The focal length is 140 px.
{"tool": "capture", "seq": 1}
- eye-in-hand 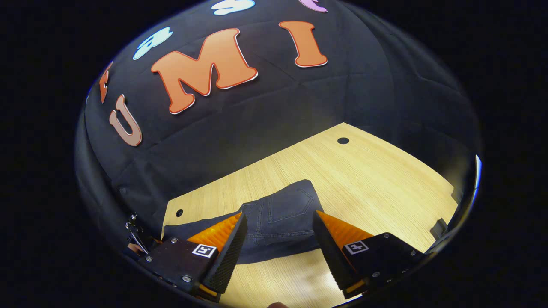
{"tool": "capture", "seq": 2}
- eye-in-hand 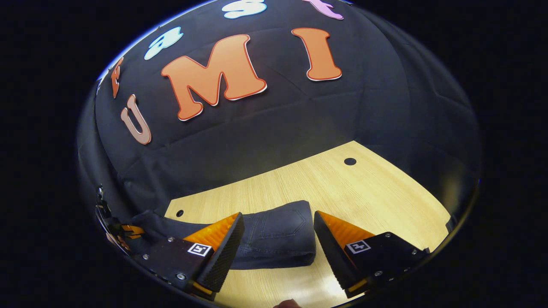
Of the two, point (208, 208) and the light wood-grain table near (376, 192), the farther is point (208, 208).
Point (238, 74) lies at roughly 36.5 centimetres from the camera.
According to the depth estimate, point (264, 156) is 59.2 centimetres from the camera.
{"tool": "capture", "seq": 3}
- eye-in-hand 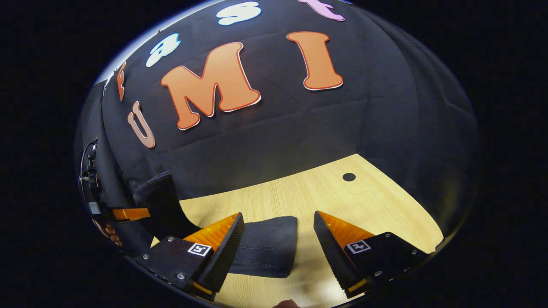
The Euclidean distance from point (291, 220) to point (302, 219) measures 3.7 centimetres.
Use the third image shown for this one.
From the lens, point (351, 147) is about 58.5 centimetres away.
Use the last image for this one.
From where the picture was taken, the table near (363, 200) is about 36.9 centimetres away.
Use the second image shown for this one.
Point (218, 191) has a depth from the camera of 63.1 centimetres.
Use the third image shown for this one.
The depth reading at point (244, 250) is 30.4 centimetres.
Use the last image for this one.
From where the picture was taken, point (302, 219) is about 38.8 centimetres away.
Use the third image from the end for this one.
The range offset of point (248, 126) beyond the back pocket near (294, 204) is 16.3 centimetres.
